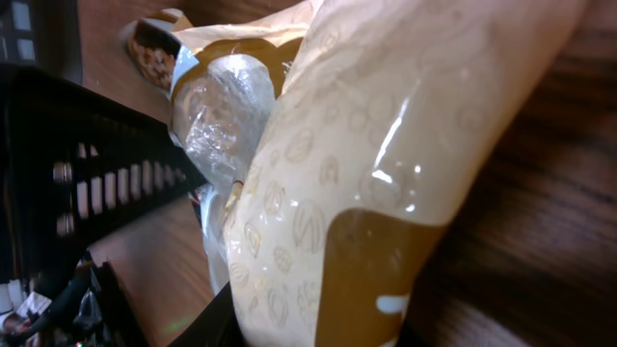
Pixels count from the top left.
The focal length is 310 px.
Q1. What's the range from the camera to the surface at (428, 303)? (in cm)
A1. 10.0

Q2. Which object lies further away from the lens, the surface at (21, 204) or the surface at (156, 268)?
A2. surface at (156, 268)

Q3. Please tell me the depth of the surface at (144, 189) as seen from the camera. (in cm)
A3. 14.1

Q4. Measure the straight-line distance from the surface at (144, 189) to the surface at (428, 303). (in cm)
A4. 12.5

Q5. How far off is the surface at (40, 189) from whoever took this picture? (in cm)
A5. 11.4

